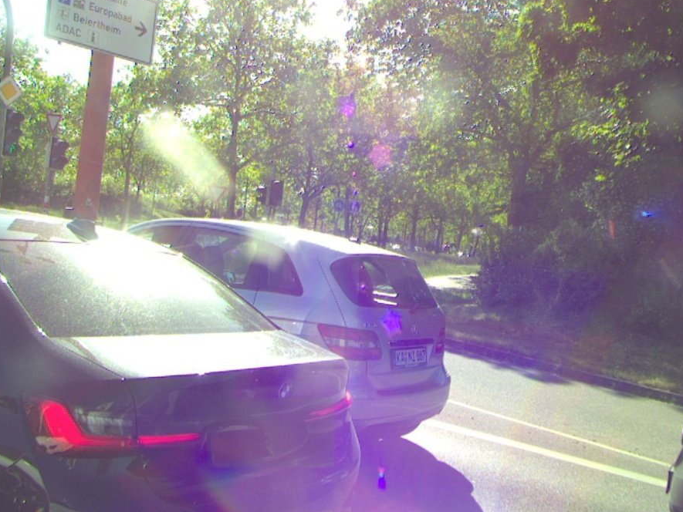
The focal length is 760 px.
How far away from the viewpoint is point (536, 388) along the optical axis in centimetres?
1040

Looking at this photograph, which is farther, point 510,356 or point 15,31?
point 15,31

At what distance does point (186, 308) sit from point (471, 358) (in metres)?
10.1

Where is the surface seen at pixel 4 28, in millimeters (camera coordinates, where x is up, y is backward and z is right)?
(11511, -40364, -17721)

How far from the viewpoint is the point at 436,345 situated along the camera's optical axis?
582 cm

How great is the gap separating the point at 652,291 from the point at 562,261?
1866 mm

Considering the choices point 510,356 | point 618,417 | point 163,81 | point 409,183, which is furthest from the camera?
point 163,81

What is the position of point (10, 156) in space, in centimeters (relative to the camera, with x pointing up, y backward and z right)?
(172, -1374, -591)

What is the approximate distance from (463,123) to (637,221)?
35.0 feet

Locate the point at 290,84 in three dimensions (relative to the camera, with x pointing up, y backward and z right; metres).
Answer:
(7.27, -33.58, -2.23)

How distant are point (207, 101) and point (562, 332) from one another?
26.6m

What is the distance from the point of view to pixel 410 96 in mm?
28682

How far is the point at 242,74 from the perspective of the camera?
107 feet

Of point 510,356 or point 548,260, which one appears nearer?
point 510,356

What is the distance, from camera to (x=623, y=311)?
15.2 meters

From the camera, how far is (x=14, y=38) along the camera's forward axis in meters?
41.7

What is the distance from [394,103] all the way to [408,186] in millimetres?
3138

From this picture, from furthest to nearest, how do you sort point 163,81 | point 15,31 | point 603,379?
point 15,31 → point 163,81 → point 603,379

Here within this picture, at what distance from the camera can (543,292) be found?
653 inches

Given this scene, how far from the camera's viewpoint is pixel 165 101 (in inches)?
1292

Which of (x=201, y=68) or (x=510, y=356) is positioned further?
(x=201, y=68)

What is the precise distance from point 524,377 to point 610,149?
5605mm

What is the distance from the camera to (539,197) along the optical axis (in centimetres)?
3175
